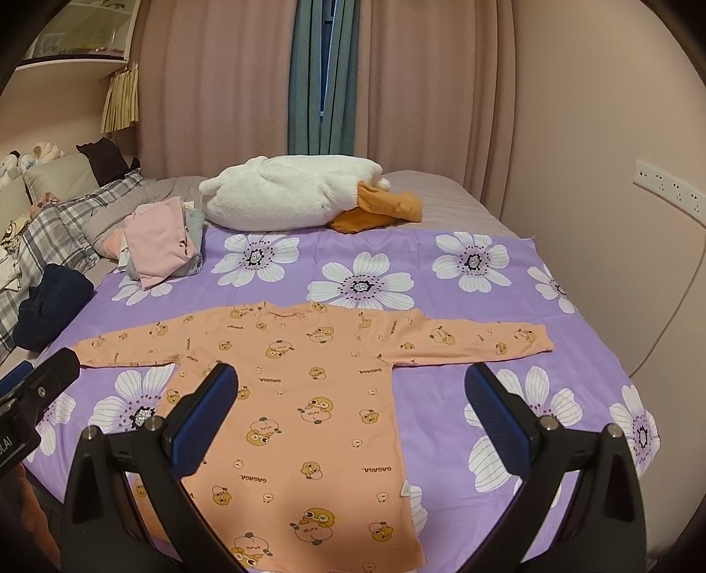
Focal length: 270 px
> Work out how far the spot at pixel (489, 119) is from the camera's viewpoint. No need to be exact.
About 115 cm.
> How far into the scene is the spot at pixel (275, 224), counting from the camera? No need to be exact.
It's about 69 cm away.
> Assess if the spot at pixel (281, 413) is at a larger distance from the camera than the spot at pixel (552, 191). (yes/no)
No.
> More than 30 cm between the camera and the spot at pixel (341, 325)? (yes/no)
Yes.
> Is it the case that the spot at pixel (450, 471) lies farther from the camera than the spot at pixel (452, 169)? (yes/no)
No.
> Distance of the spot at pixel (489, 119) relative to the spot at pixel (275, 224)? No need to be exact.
It's about 132 cm.
